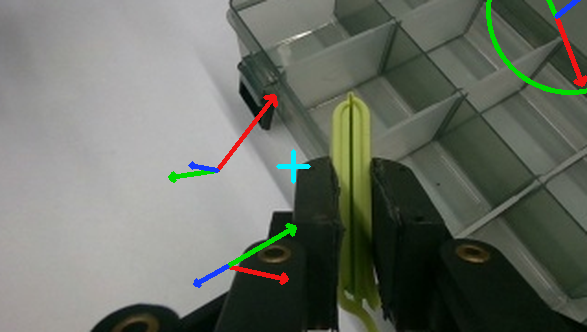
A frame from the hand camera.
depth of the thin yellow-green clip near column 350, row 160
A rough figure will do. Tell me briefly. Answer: Approximately 3in.
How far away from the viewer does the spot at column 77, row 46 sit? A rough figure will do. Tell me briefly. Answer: 9in from the camera.
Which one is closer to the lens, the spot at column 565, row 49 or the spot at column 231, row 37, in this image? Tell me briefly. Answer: The spot at column 565, row 49, I think.
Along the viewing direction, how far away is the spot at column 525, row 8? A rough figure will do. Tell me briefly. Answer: 8in or so.
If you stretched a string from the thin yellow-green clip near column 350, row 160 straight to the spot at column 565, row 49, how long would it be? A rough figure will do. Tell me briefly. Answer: Somewhere around 6in.
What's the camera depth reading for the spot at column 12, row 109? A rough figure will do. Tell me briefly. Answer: The depth is 8in.
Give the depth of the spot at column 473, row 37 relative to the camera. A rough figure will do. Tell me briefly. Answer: Depth: 9in.
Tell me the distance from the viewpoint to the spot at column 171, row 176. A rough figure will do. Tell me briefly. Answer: Depth: 8in.
